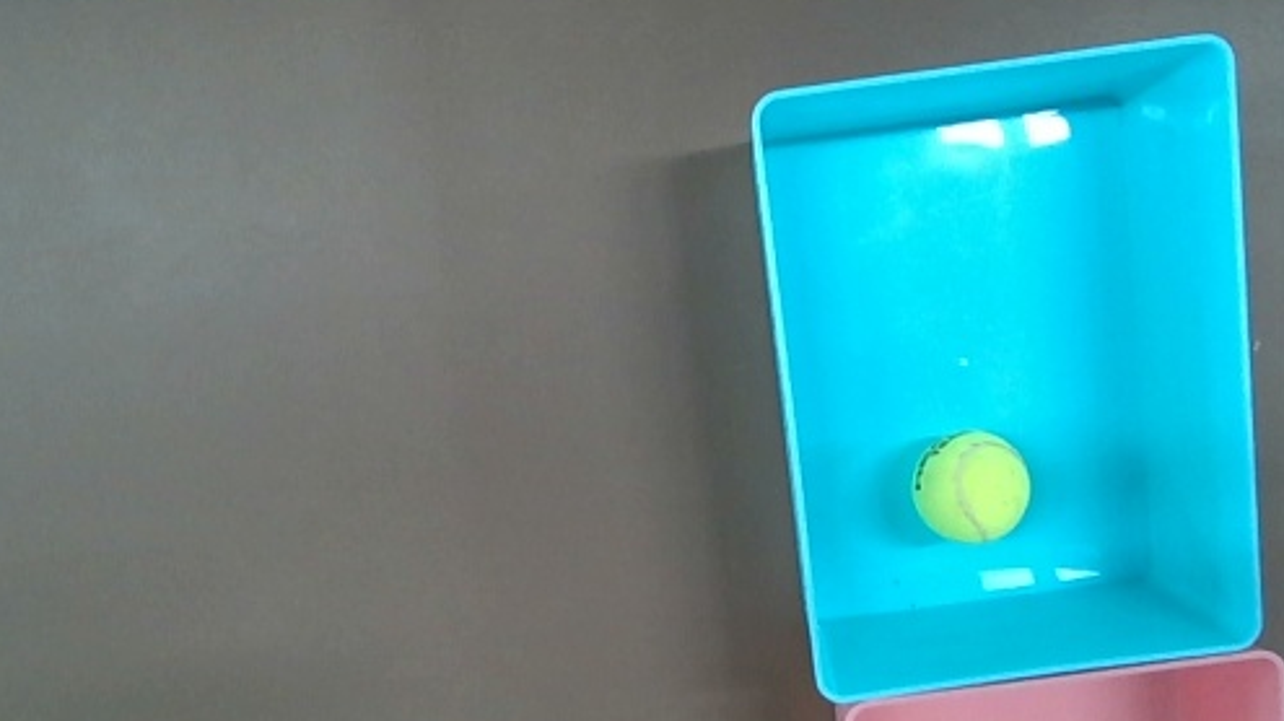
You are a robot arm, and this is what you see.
> Pulling the tennis ball to centre it in the picture: is the trailing edge its left or right side?
right
> Tapping the tennis ball on its right edge sends it which way, away from the centre or toward the centre of the image?
toward the centre
> With pixel columns counted from the left edge, is the blue bin at (1005,242)'s column minus the centre column positive or negative?
positive
